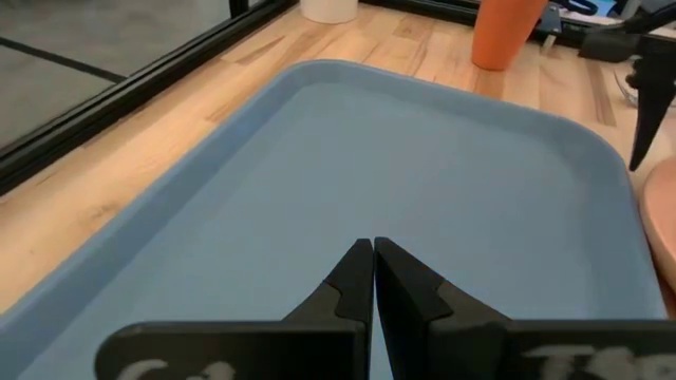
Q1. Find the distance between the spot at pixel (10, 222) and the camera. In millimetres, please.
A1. Approx. 248 millimetres

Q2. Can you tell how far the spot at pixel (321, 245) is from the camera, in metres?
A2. Approx. 0.252 metres

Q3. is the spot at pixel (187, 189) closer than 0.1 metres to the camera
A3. Nope

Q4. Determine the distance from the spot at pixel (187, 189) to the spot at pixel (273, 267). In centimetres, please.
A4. Approx. 9.9 centimetres

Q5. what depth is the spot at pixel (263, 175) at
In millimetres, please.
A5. Approx. 295 millimetres

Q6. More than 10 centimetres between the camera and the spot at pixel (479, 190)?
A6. Yep

